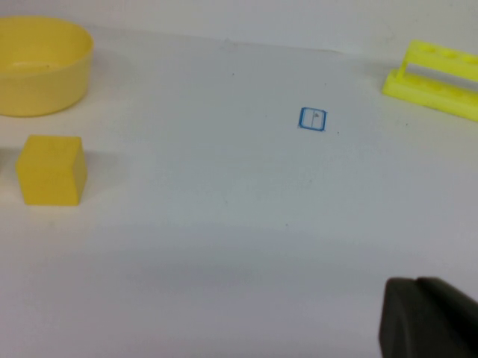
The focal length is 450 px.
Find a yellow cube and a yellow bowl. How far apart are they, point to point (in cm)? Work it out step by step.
Yellow cube: pixel (51, 171), depth ≈ 30.6 cm
Yellow bowl: pixel (36, 74), depth ≈ 37.1 cm
Offset across the image ≈ 8.9 cm
Depth offset = 37.1 − 30.6 = 6.5 cm
Straight-line distance = √(offset across the image² + depth offset²) = √(8.9² + 6.5²) = 11.0 cm
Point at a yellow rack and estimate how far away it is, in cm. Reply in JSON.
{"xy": [437, 77], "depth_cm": 51.9}
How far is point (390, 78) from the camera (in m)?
0.495
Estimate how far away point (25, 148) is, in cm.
31.4
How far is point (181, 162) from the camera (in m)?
0.381
